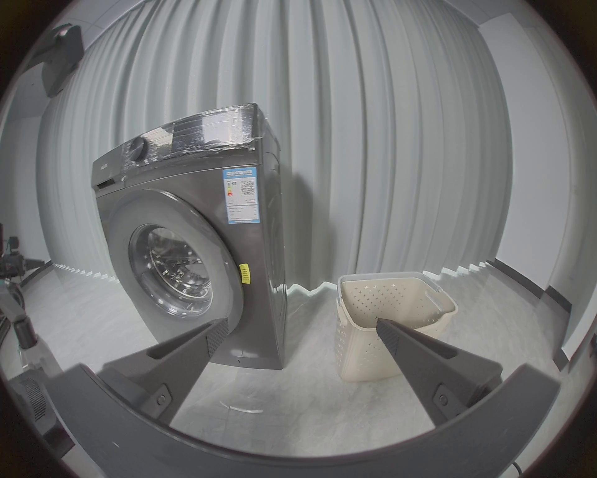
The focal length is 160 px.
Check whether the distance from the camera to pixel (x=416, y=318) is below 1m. yes
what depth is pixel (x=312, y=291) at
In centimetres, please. 102.6cm
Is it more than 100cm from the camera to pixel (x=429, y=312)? no
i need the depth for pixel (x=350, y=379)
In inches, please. 18.5in
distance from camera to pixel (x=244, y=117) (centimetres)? 24.7cm
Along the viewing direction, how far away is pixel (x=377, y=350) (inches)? 15.2in
